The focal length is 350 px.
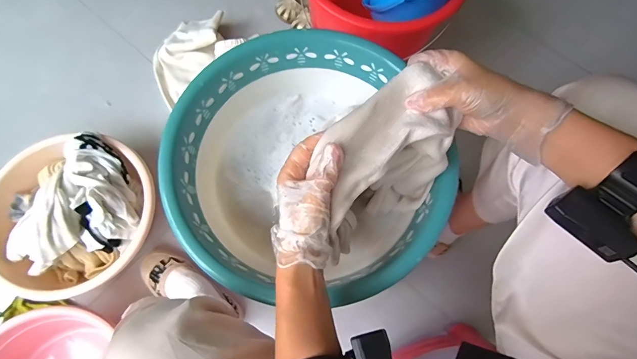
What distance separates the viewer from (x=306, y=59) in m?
0.525

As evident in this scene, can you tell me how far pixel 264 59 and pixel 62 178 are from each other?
1.631 feet

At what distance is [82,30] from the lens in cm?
97.4

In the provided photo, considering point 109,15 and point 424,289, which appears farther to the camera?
point 109,15

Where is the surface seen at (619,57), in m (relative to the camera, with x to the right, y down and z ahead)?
(0.992, -0.402, 1.144)

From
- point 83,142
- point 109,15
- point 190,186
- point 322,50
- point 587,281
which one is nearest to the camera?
point 587,281

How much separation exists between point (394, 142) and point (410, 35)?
39.6 cm

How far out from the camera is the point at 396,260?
415mm

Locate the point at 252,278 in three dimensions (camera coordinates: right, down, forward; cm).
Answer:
(-7.8, 11.7, 41.1)

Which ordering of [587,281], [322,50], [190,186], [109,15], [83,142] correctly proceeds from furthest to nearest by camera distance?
[109,15]
[83,142]
[322,50]
[190,186]
[587,281]

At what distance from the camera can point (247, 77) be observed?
1.675ft

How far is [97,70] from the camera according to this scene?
91.6 centimetres

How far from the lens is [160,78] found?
902 mm

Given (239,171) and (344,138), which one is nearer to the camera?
(344,138)

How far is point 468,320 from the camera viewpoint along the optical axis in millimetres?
759

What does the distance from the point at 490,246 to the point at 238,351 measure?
2.044 feet

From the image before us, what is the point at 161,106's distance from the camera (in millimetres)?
903

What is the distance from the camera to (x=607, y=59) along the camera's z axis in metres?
1.154

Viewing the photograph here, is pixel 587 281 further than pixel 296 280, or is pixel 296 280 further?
pixel 587 281

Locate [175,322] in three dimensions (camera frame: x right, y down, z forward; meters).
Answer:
(-0.127, 0.127, 0.306)

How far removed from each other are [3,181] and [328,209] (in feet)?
2.492

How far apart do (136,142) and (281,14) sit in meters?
0.518

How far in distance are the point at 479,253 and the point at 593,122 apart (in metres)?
0.504
